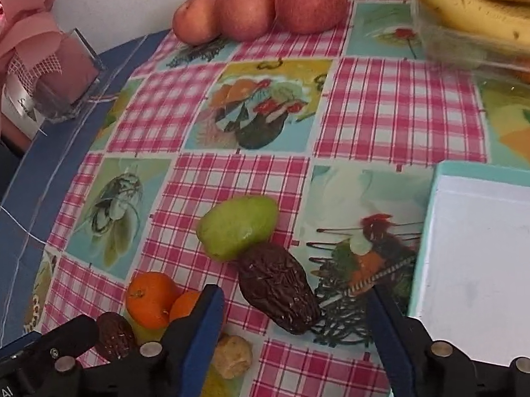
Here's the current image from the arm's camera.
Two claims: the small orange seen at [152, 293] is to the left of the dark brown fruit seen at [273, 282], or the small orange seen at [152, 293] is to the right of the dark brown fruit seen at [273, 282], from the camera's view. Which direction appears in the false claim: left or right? right
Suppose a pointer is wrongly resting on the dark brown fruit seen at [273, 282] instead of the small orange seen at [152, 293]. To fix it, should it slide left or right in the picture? left
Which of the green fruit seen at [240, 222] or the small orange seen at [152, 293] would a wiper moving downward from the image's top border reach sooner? the green fruit
